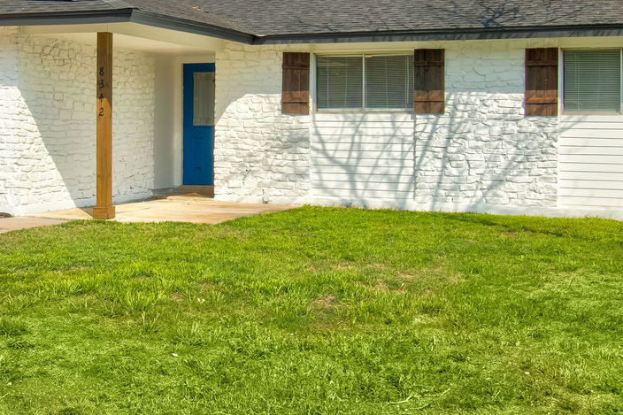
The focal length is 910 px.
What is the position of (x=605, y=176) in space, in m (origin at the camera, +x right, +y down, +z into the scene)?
(3.99, -0.45, 13.17)

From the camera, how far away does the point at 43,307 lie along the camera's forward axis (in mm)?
6567

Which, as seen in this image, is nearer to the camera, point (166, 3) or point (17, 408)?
point (17, 408)

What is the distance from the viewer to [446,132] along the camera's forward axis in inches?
534

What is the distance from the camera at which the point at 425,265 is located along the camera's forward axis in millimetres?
8668

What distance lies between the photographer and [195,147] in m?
16.4

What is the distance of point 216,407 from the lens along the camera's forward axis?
470 cm

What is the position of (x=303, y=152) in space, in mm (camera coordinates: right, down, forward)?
(-138, -849, 14037)

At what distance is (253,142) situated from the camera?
558 inches

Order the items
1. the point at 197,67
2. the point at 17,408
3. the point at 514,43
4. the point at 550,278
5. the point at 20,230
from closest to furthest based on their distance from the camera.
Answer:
the point at 17,408 < the point at 550,278 < the point at 20,230 < the point at 514,43 < the point at 197,67

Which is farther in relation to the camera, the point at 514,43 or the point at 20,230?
the point at 514,43

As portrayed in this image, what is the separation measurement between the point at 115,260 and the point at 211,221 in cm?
341

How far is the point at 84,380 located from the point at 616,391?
289cm

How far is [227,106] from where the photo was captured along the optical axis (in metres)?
14.2

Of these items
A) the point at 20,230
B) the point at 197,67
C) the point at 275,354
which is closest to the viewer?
the point at 275,354

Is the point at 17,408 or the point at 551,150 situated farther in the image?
the point at 551,150

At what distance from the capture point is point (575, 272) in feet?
28.3

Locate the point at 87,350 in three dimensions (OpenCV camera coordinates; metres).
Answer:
(-1.40, 0.90, 5.58)

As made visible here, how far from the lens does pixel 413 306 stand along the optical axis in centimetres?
692

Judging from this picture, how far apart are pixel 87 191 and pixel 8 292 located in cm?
647

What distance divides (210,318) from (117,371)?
1.28 metres

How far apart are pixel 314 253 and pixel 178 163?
25.7ft

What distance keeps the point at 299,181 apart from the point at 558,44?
4.16 m
